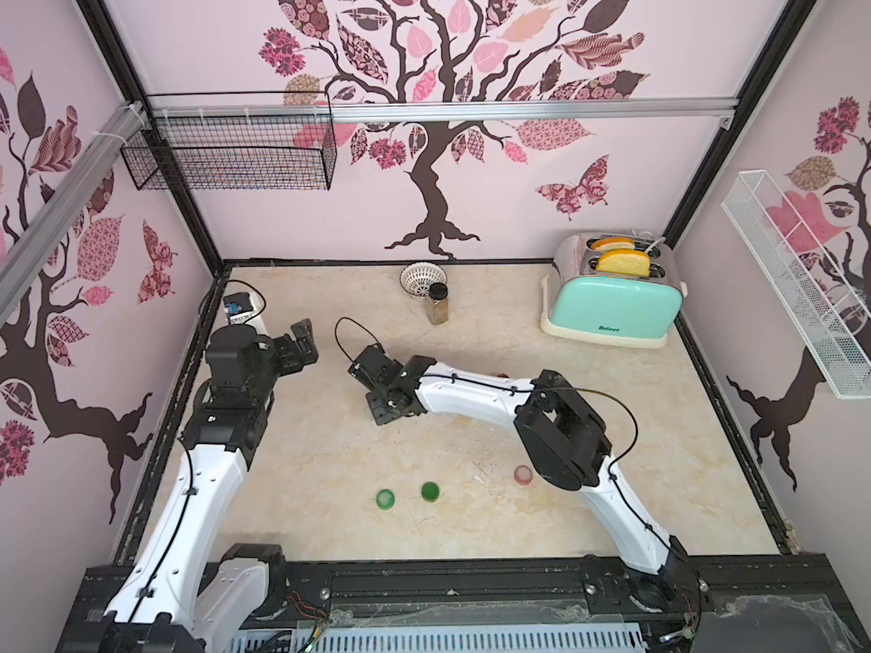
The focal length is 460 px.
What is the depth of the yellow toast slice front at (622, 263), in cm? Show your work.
Edges: (595, 263), (650, 263)
Physical size ≈ 10.7 cm
Size in the image = 650 − 595 = 55 px
Distance from the camera = focal length × physical size / size in the image = 460 × 10.7 / 55 = 89.5 cm
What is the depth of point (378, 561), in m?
0.79
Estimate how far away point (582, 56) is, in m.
0.88
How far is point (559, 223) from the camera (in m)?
1.19
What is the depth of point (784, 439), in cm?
85.9
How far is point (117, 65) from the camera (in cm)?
84.1
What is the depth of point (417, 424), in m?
0.95
